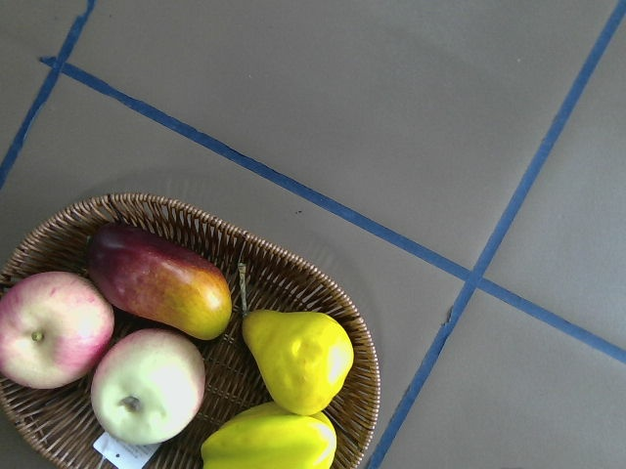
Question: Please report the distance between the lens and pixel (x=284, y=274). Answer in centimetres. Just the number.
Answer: 35.4

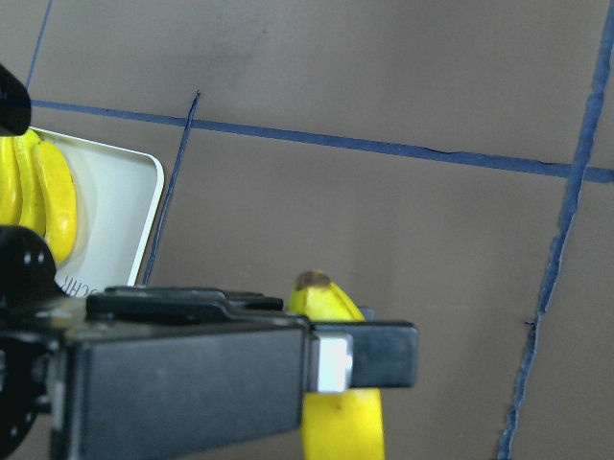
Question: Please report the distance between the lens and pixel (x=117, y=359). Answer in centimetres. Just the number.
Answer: 9.3

